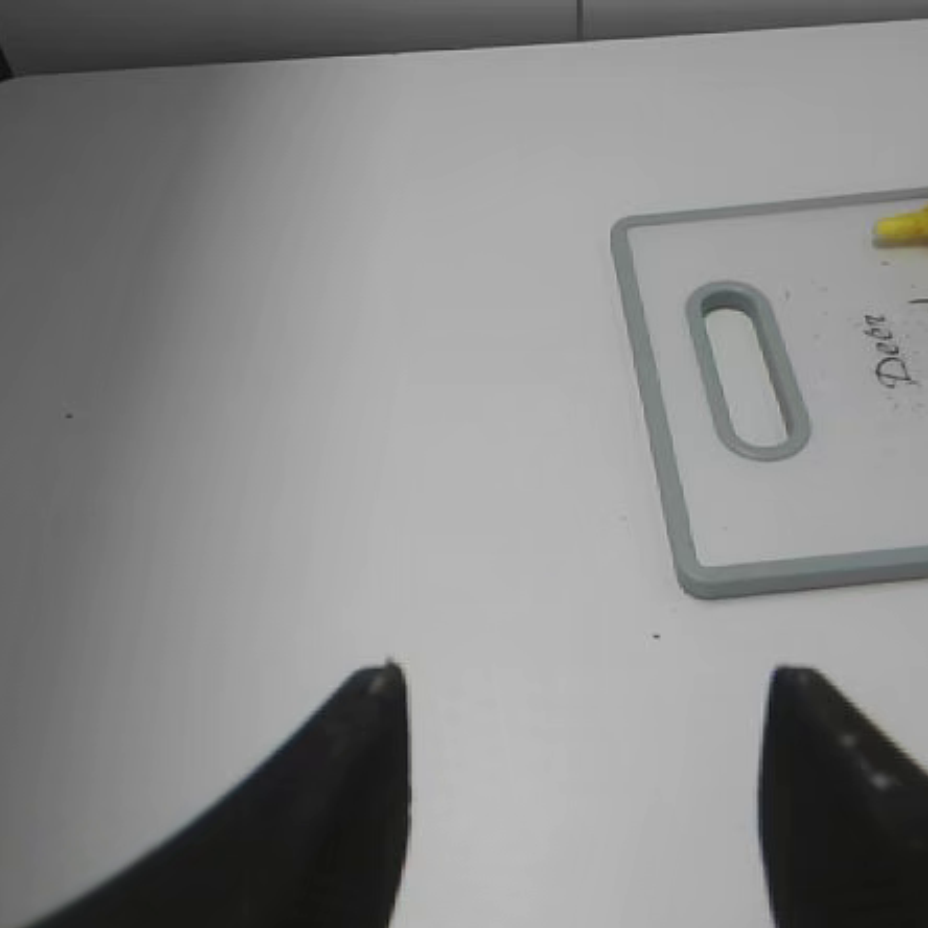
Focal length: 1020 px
- axial distance tip to the board near (893, 563): 25 cm.
- lateral correction for the board near (893, 563): Right.
